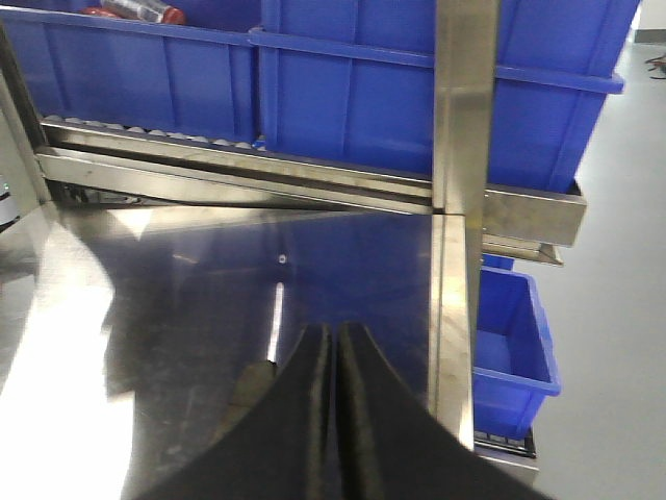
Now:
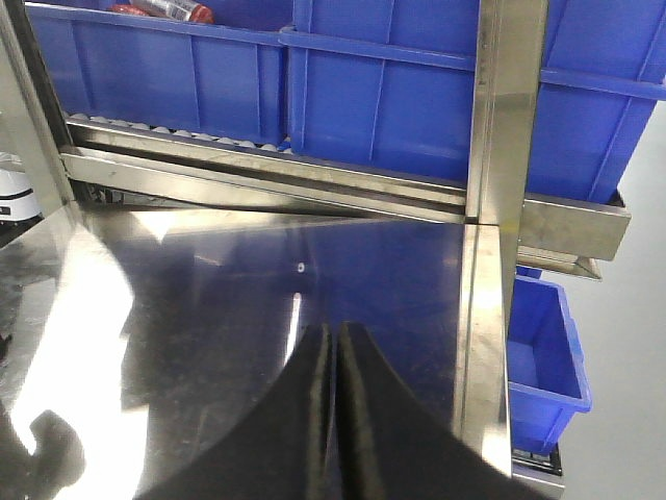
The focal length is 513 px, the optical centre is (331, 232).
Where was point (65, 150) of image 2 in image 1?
[40, 151]
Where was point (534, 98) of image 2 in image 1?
[490, 94]
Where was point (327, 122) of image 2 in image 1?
[299, 119]
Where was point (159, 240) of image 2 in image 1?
[137, 236]
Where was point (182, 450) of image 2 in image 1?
[164, 430]
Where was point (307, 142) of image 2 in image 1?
[280, 139]
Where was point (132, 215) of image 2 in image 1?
[109, 213]
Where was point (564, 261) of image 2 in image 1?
[528, 249]
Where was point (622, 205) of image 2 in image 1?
[579, 194]
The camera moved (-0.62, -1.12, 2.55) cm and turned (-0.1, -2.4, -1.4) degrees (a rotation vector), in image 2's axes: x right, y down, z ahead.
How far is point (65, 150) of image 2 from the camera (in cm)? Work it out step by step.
Match in image 1: (40, 151)
Lens distortion: small
Without the rotation = (40, 151) rotated by (0.1, 2.4, 1.4) degrees = (70, 145)
Shift in x = 70 - 65 = 5 px, too small to triangulate
Estimated depth: about 73.8 cm
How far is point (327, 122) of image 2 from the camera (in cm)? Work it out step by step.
Match in image 1: (299, 119)
Lens distortion: small
Without the rotation = (299, 119) rotated by (0.1, 2.4, 1.4) degrees = (323, 118)
Shift in x = 323 - 327 = -4 px, too small to triangulate
Estimated depth: about 71.6 cm
